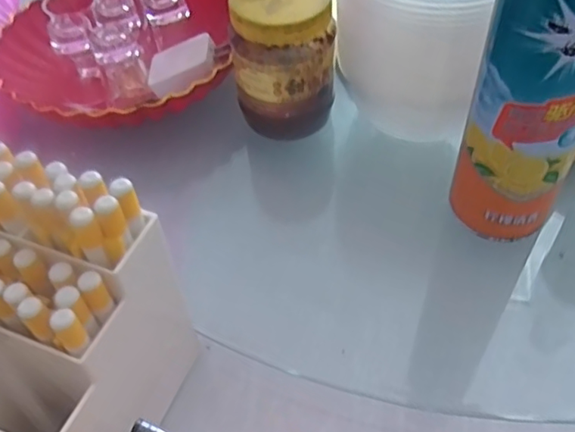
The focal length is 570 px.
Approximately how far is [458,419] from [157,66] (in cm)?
34.8

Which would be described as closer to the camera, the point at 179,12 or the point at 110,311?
the point at 110,311

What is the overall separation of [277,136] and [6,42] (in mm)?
248

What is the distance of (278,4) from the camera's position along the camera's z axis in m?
0.379

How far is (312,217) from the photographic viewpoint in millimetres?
538

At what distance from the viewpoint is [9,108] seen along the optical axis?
1.427ft

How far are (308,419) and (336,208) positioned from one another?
0.788 feet

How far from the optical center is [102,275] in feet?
0.797

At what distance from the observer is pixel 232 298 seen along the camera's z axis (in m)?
0.559

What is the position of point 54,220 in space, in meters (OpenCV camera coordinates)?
(-0.099, 0.002, 0.242)

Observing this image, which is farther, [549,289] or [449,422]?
[549,289]

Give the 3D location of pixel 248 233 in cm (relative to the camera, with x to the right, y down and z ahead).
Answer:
(-3.7, 1.7, 54.6)

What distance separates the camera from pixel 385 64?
38.5 centimetres

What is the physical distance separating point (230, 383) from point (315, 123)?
0.200 metres

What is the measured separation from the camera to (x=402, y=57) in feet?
1.227

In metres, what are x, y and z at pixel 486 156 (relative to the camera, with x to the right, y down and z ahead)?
(0.114, -0.034, 0.326)

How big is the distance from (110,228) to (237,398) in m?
0.150

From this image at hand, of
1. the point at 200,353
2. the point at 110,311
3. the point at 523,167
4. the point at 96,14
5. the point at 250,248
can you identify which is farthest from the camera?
the point at 250,248

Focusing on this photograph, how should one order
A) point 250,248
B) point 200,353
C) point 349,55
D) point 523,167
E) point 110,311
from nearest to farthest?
1. point 110,311
2. point 523,167
3. point 200,353
4. point 349,55
5. point 250,248

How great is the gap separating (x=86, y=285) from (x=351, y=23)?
0.243 m

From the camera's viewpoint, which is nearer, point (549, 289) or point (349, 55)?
point (349, 55)

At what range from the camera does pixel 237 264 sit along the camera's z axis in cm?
55.3

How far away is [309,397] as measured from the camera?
342 mm
